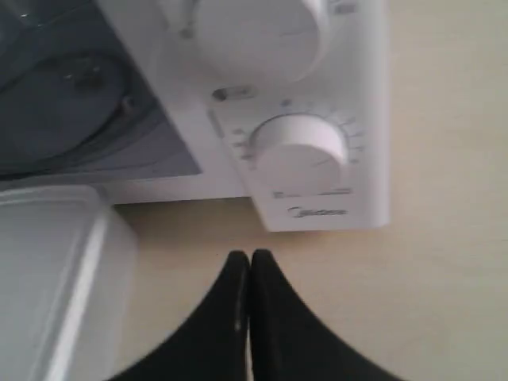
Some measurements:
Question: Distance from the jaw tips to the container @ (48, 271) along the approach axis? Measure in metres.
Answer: 0.124 m along the approach axis.

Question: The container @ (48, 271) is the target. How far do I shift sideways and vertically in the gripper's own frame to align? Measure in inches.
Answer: It's 5.3 in to the left and 3.1 in down in the gripper's frame.

